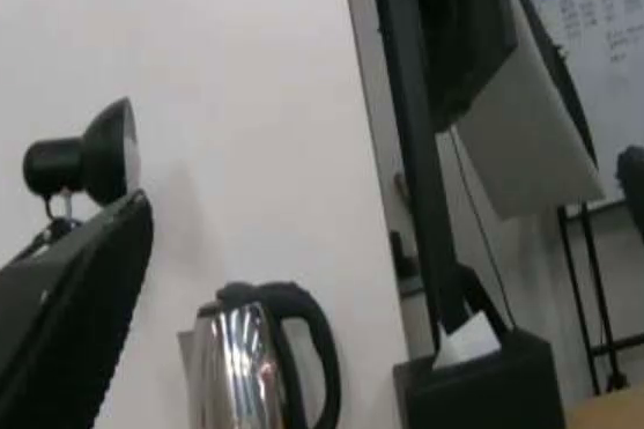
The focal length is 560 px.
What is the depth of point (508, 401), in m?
0.720
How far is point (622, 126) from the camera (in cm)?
264.2
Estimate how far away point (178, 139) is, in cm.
87.5
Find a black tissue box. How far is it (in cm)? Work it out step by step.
Pixel: (487, 409)
Edge pixels: (403, 427), (556, 382)
Size in pixels = sqrt((556 - 403)**2 + (427 - 382)**2) = 159 px
Physical size ~ 20.5 cm
Depth = focal length * physical size / size in pixels = 560 * 20.5 / 159 = 72.2 cm
